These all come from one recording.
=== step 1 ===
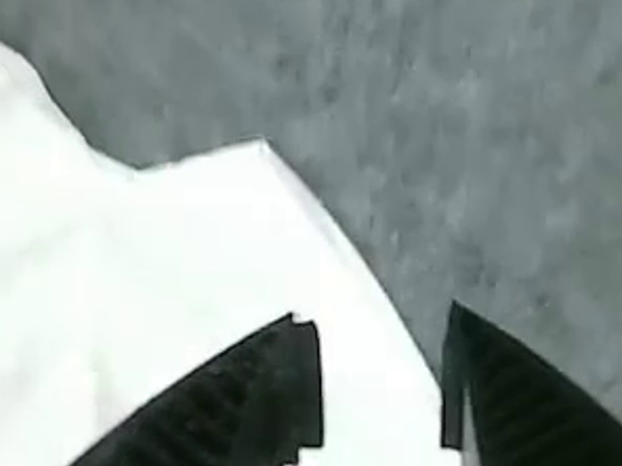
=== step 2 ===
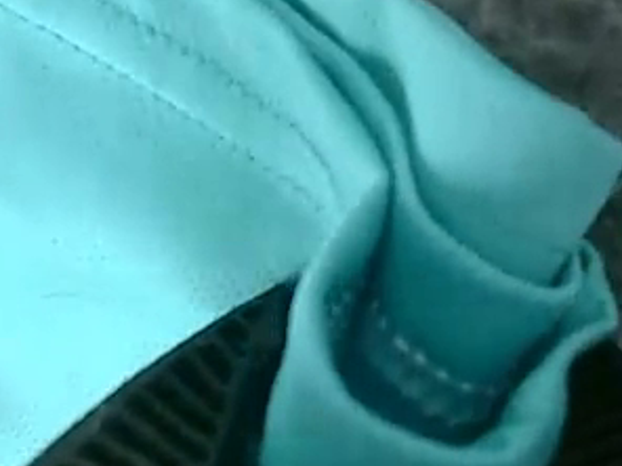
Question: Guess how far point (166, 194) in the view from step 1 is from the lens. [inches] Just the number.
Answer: 9.0

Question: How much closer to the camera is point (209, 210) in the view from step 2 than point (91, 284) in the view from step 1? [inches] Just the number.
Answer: 3.7

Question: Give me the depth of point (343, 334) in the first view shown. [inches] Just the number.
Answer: 9.4

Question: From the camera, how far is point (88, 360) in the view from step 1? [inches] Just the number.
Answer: 9.3

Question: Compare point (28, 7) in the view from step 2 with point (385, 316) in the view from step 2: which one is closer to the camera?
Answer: point (385, 316) in the view from step 2

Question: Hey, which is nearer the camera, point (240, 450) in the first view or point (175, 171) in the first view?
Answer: point (240, 450) in the first view

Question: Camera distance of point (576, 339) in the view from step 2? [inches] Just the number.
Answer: 4.3

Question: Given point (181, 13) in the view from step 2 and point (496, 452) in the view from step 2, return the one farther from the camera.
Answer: point (181, 13) in the view from step 2

